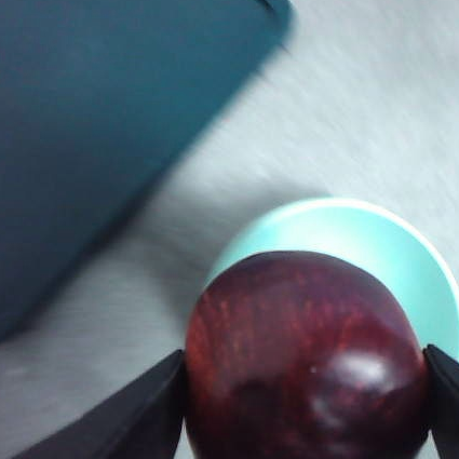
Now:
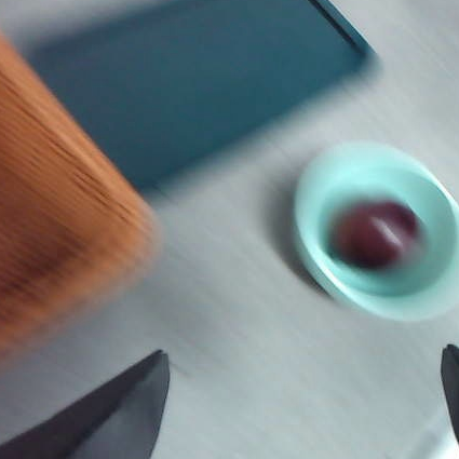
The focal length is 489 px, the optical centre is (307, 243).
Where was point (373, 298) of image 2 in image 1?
hidden
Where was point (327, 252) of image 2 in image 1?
hidden
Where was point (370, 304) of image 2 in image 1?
hidden
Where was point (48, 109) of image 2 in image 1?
out of view
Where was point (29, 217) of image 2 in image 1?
out of view
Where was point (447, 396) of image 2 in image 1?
on the gripper
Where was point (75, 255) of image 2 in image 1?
out of view
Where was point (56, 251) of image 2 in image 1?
out of view
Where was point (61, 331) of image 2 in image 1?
out of view
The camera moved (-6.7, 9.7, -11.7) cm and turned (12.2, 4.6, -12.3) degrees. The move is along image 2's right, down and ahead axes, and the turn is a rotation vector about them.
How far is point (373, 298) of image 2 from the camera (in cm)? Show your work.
Same point in image 1: hidden, so can't triangulate
Depth by eye ≈ 33.4 cm
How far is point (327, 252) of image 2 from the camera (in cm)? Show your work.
Same point in image 1: hidden, so can't triangulate
Depth by eye ≈ 34.2 cm
